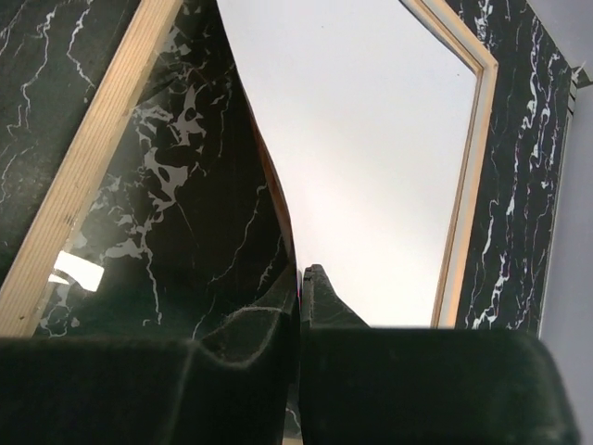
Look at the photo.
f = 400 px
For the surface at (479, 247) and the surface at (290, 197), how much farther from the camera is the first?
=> Roughly 13.9 cm
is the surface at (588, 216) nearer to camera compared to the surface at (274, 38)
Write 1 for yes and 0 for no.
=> 0
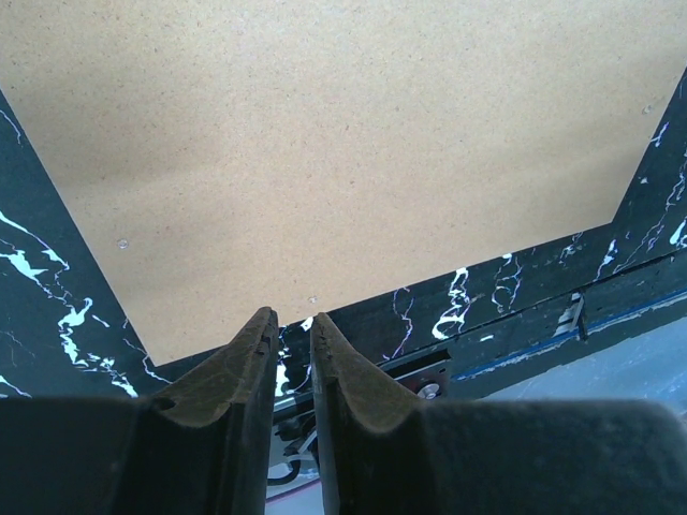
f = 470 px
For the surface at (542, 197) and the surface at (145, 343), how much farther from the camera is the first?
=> Roughly 4.7 cm
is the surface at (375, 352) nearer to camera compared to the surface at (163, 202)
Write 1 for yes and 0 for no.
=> 0
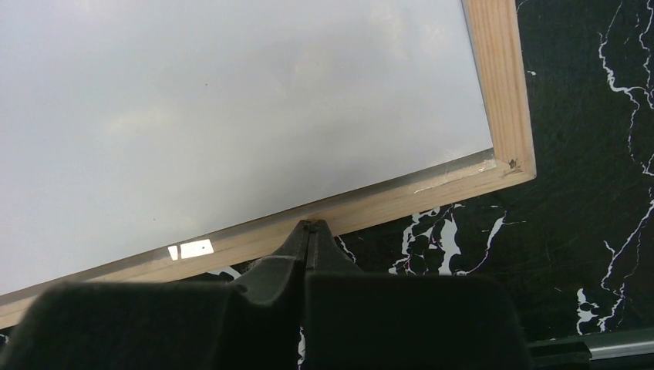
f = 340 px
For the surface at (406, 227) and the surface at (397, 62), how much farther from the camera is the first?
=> Roughly 3.6 cm
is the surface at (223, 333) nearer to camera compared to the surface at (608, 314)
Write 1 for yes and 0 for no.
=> 1
